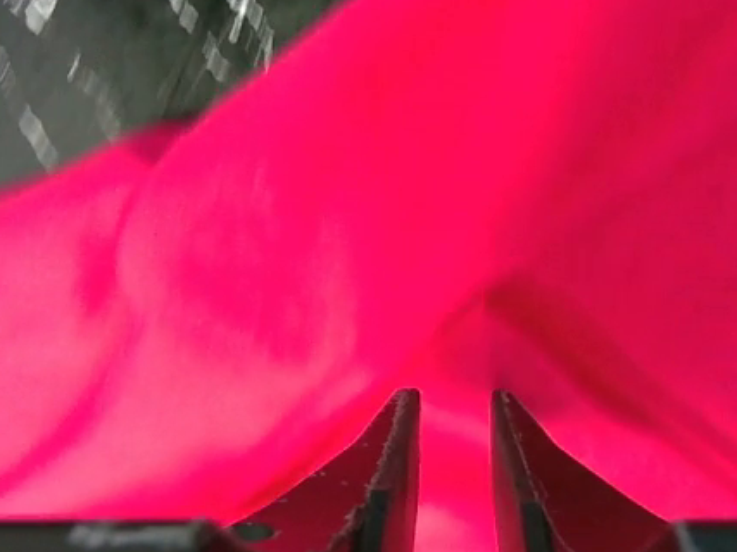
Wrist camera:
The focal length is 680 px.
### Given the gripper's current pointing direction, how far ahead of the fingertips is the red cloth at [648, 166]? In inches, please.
Approximately 1.0 inches

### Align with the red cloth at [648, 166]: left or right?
Right

